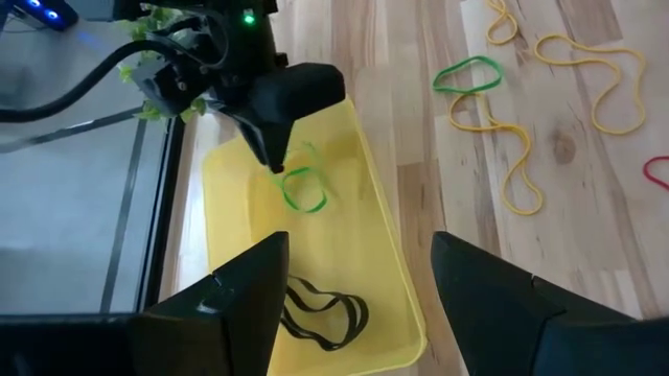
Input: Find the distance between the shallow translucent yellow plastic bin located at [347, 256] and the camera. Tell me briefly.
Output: Approximately 35.4 cm.
